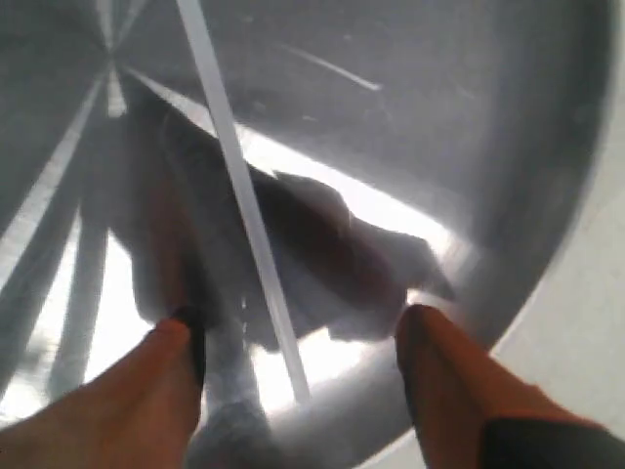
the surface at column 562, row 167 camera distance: 0.139 m.
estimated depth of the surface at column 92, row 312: 0.133 m.
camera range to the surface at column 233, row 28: 0.126 m.
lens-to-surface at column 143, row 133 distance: 0.127 m.
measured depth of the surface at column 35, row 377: 0.134 m.
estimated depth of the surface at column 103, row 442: 0.063 m.
